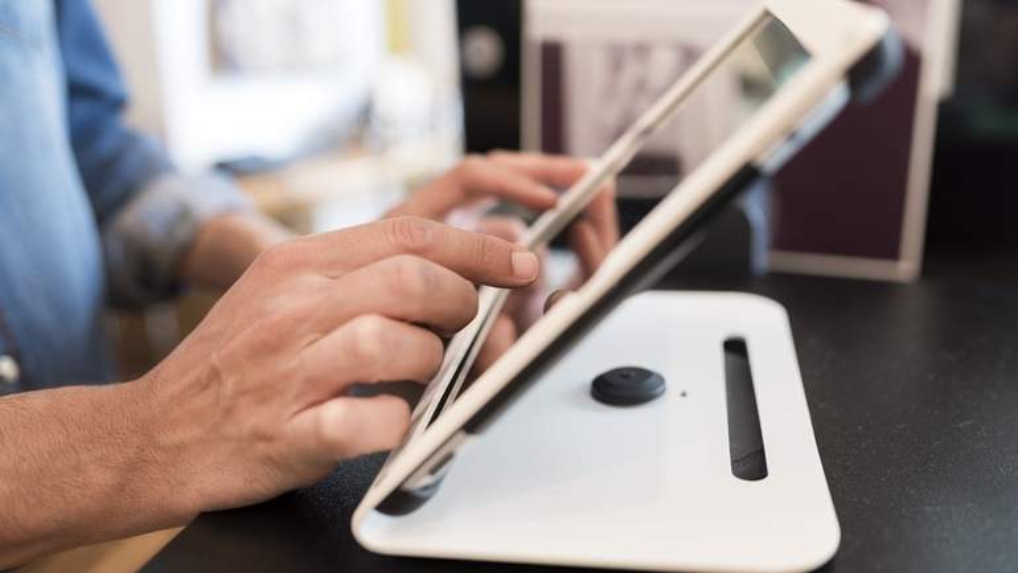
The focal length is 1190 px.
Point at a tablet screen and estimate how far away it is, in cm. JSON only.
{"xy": [633, 175], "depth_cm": 47.5}
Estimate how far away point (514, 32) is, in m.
0.625
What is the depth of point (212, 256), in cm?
64.7
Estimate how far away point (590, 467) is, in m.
0.340
